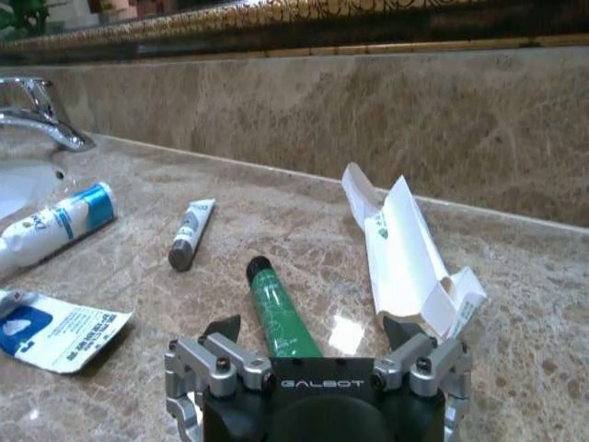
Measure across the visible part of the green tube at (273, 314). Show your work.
Physical span ≈ 2.6 cm
Edges: (260, 322), (292, 304)
Span in the image = √((292 - 260)² + (322 - 304)²) = 37 px
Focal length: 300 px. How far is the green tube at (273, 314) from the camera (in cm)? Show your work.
Distance = focal length × physical span / span in the image = 300 × 2.6 / 37 = 21.1 cm
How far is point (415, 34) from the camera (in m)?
0.31
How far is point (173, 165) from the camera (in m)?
0.54
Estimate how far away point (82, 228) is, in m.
0.37
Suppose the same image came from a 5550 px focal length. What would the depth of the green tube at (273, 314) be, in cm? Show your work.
Distance = focal length × physical span / span in the image = 5550 × 2.6 / 37 = 390.0 cm
